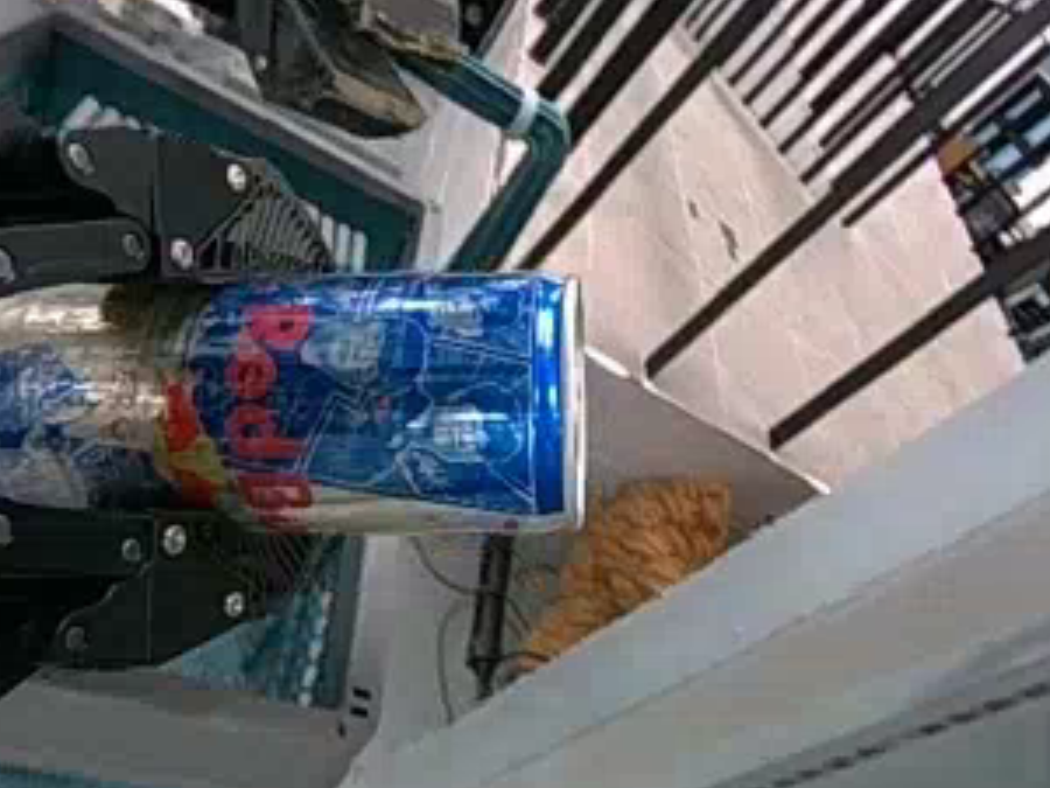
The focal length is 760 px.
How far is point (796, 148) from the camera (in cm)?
291.0
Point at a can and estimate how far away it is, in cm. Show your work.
Position in the image: (355, 404)
Endpoints: (259, 285), (259, 530)
Apparent span = 530 − 285 = 245 px
Actual span ≈ 4.7 cm
Depth = focal length × actual span / apparent span = 760 × 4.7 / 245 = 14.6 cm
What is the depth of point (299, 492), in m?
0.140
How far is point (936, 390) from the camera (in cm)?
212.9
